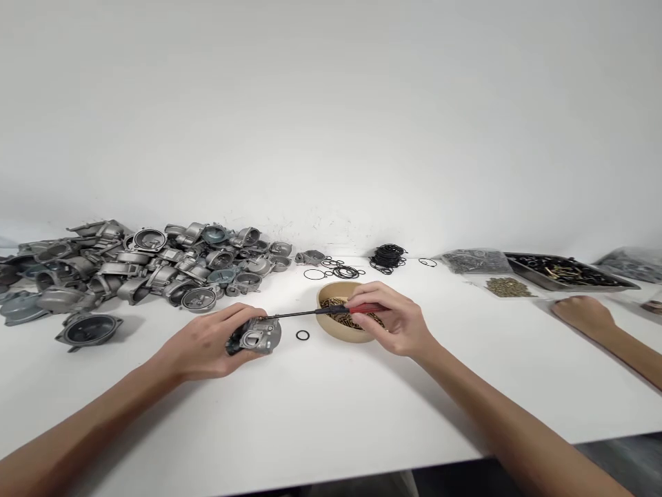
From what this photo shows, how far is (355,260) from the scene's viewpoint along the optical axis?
655mm

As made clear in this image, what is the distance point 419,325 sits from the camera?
0.272 m

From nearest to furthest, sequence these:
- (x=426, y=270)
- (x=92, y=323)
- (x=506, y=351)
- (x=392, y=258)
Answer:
(x=92, y=323) → (x=506, y=351) → (x=392, y=258) → (x=426, y=270)

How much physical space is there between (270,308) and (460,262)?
0.600 metres

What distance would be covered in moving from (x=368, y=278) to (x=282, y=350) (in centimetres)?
31.6

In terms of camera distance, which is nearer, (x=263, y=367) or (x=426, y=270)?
(x=263, y=367)

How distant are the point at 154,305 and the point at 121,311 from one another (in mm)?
47

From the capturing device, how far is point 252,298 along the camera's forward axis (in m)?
0.416

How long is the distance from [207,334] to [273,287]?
0.757 ft

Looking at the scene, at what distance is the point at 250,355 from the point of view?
253mm

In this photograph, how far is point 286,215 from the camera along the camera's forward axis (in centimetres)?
53.5

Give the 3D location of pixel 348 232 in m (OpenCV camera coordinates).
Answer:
(0.047, -0.061, 0.614)

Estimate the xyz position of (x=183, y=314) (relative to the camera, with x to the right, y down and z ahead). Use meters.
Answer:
(-0.270, 0.161, 0.358)

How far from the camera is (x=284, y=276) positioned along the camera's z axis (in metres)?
0.506

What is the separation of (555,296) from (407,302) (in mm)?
668

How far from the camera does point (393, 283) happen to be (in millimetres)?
575

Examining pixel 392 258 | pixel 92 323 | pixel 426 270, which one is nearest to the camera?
pixel 92 323

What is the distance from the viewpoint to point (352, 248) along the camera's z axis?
0.658 metres

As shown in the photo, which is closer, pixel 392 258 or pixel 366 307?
pixel 366 307

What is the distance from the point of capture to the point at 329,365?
0.319 m

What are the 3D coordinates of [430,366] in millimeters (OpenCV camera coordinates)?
(113, 180, 269)

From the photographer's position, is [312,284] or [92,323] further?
[312,284]

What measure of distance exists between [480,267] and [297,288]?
0.551 meters
